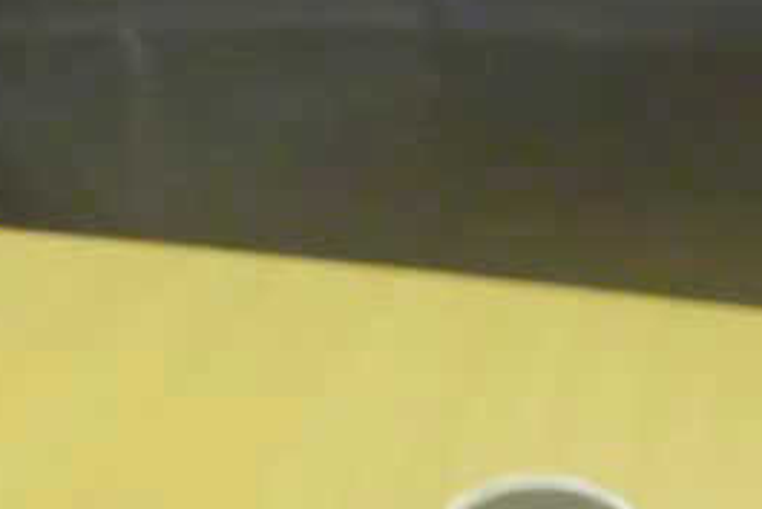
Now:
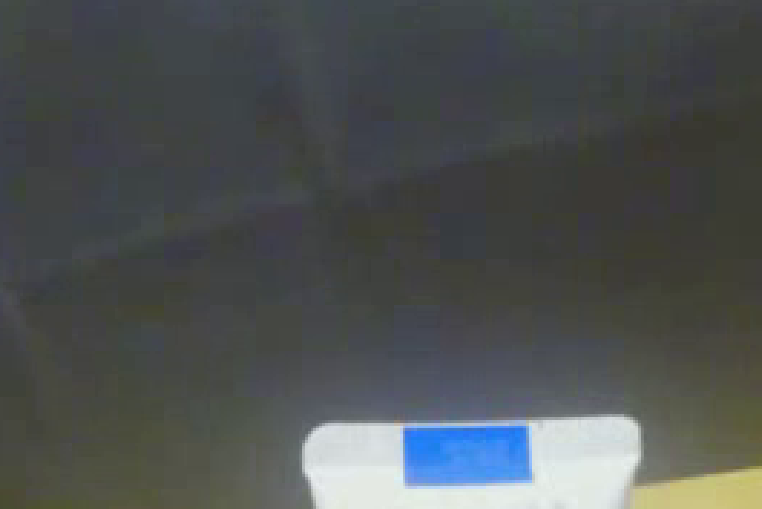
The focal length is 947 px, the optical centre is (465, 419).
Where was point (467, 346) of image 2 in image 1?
[487, 164]
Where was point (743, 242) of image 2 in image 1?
[700, 147]
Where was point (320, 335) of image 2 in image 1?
[384, 127]
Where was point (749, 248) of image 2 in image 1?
[702, 152]
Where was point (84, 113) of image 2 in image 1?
out of view
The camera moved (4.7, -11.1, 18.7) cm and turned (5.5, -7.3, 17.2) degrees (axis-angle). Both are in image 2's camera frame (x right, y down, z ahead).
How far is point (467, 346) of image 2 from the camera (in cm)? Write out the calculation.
Match in image 1: (487, 164)
Lens distortion: too large to triangulate
Estimated depth ≈ 51.9 cm
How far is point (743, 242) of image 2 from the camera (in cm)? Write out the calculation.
Match in image 1: (700, 147)
Lens distortion: too large to triangulate
Estimated depth ≈ 43.9 cm
